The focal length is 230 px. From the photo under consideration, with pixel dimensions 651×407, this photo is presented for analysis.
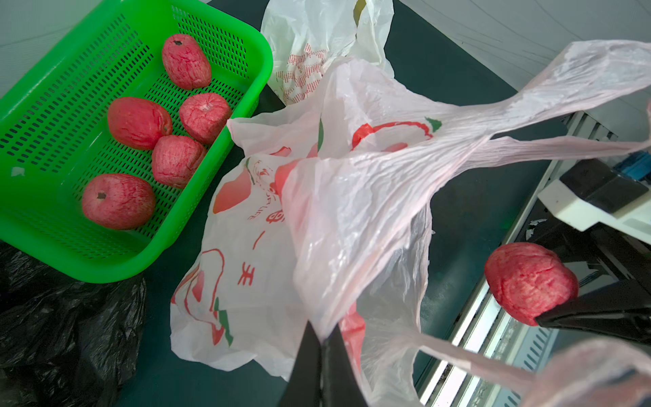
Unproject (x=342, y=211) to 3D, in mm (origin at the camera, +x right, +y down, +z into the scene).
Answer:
(7, 5, 84)

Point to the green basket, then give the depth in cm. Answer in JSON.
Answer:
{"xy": [247, 45], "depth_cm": 35.3}

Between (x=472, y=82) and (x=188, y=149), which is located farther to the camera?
(x=472, y=82)

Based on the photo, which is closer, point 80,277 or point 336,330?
point 336,330

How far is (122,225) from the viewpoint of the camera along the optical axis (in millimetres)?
298

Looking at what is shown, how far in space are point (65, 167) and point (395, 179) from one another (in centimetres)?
48.0

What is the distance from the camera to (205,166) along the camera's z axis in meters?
0.29

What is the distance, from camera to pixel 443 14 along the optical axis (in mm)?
521

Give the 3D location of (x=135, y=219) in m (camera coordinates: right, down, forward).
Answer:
(-0.253, 0.027, 0.307)

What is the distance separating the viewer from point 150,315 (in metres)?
0.32

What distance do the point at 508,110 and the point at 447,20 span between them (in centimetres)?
58.2

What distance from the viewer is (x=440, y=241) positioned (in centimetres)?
38.8

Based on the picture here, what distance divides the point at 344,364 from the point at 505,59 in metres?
0.69

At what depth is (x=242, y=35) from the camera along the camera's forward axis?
1.129 ft

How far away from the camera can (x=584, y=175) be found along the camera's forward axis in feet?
0.60

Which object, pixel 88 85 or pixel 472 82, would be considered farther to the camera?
pixel 472 82

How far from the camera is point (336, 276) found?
0.256 ft

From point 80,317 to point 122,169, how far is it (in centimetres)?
19.8
